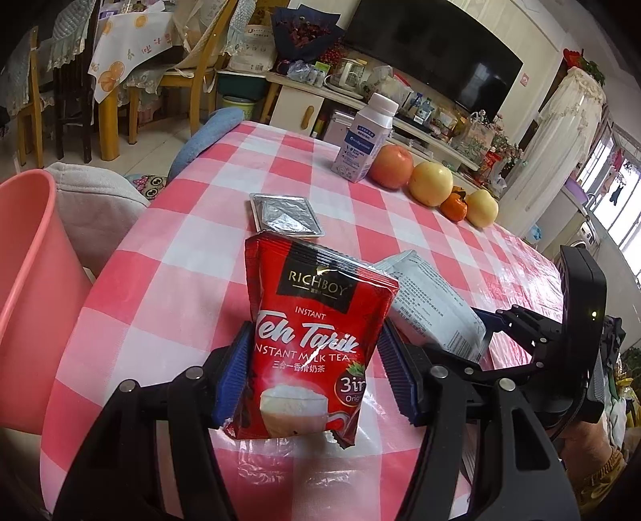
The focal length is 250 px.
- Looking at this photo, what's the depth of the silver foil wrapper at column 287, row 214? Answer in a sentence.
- The depth of the silver foil wrapper at column 287, row 214 is 225 millimetres.
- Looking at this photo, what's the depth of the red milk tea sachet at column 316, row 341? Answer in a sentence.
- The depth of the red milk tea sachet at column 316, row 341 is 99 millimetres.
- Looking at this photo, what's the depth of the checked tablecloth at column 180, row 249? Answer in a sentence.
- The depth of the checked tablecloth at column 180, row 249 is 171 millimetres.
